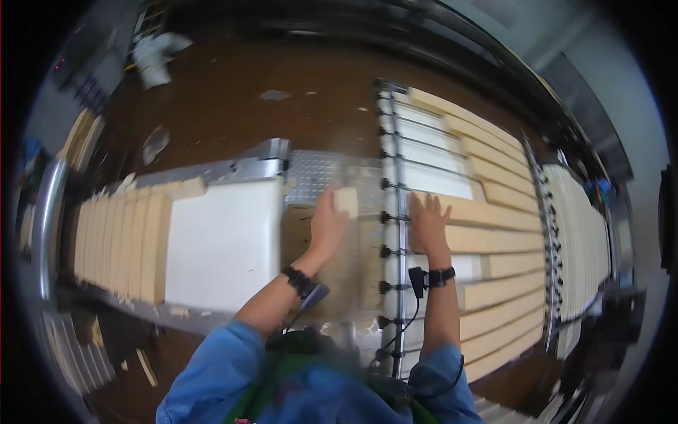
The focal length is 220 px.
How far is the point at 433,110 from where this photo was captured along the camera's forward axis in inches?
29.88

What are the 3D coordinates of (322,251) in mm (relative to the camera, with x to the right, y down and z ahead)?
(-49, 65, 436)

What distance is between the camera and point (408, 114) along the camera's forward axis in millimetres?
742

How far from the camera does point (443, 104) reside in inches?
30.32

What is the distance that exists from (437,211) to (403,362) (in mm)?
415

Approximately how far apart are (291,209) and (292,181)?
425mm

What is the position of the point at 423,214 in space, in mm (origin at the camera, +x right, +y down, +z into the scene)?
(187, -12, 507)

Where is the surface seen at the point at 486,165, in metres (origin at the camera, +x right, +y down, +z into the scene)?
(0.590, -0.227, 0.757)

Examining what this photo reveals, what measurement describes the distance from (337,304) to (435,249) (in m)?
0.90

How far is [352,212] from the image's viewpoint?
52.8 centimetres

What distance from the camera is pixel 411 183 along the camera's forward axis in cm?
63.4

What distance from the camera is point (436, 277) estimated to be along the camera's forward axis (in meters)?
0.42

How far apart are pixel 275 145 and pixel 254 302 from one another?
49.9 centimetres

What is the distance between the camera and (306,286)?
415 mm

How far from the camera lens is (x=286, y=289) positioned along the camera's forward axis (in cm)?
37.7

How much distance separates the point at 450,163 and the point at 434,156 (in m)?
0.08

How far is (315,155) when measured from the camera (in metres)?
1.58

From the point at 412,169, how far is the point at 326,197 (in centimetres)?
33.6
